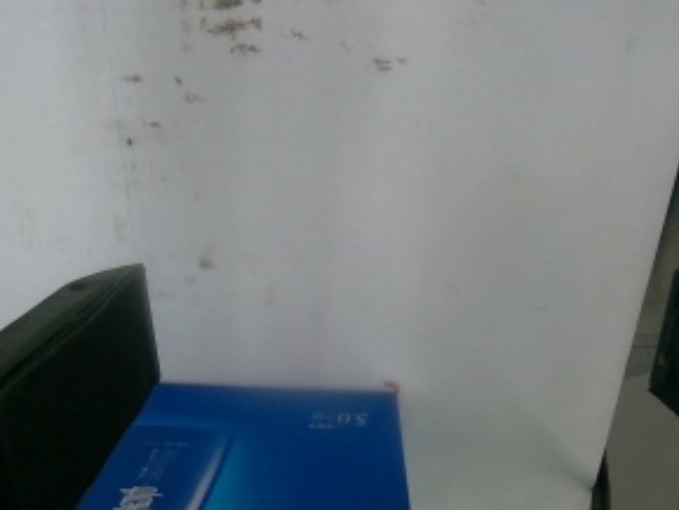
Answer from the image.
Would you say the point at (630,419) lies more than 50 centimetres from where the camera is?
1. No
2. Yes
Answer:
2. Yes
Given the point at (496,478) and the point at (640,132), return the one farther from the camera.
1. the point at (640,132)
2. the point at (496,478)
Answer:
2. the point at (496,478)
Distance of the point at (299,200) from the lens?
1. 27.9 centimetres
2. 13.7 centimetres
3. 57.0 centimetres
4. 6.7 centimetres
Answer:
1. 27.9 centimetres
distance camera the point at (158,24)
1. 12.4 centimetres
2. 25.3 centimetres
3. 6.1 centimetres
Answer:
2. 25.3 centimetres
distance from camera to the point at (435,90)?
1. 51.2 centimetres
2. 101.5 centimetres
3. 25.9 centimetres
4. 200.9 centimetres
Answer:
3. 25.9 centimetres
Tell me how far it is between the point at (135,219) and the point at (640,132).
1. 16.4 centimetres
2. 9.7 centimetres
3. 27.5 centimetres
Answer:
3. 27.5 centimetres
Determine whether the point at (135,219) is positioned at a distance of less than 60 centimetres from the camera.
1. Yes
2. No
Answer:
1. Yes
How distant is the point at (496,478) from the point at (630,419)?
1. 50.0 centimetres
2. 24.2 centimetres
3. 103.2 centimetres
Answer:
3. 103.2 centimetres
